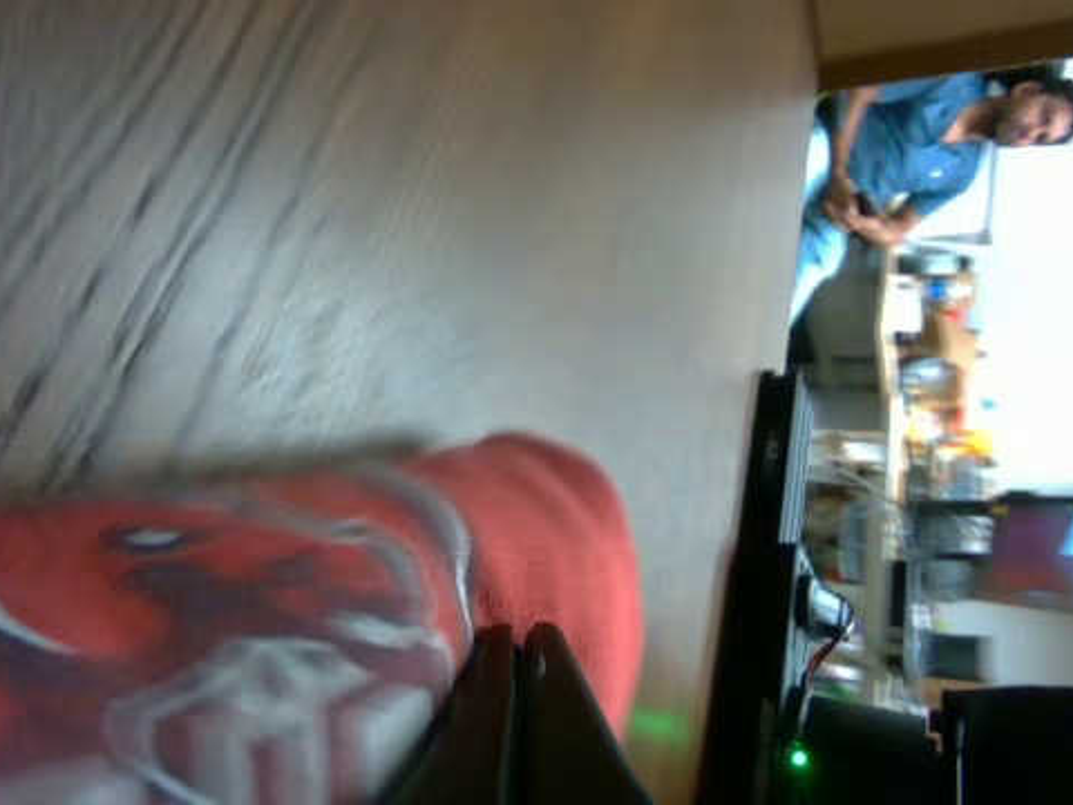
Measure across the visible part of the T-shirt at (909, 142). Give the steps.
Real size ≈ 33.9 cm
Edge pixels: (858, 140), (985, 145)
Size in the image = √((985 − 858)² + (145 − 140)²) = 127 px
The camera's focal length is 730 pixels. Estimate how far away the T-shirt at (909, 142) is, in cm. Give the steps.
Distance = focal length × real size ÷ size in the image = 730 × 33.9 ÷ 127 = 194.9 cm
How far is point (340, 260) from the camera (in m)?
0.118
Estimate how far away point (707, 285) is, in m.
0.304
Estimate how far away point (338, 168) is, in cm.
11.7
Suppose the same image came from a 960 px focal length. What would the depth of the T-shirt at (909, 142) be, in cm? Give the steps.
Distance = focal length × real size ÷ size in the image = 960 × 33.9 ÷ 127 = 256.3 cm
